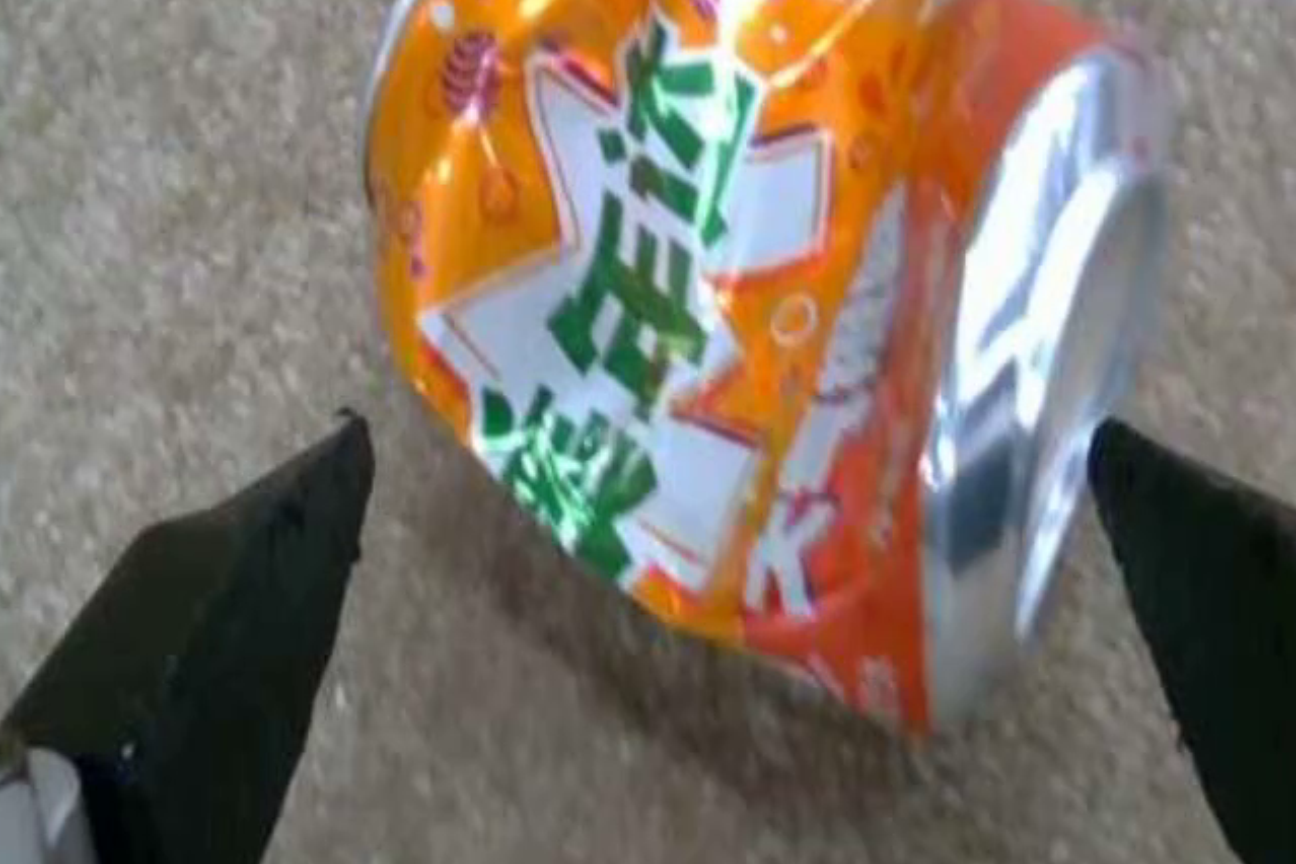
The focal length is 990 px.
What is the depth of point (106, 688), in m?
0.079
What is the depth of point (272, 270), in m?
0.185
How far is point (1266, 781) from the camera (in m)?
0.096
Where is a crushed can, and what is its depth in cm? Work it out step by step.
Location: (753, 272)
Opposite edges: (368, 114), (1109, 412)
Size in the image = sqrt((1109 - 368)^2 + (412 - 114)^2) = 799 px
Physical size: about 10.8 cm
Distance from the camera = focal length * physical size / size in the image = 990 * 10.8 / 799 = 13.4 cm
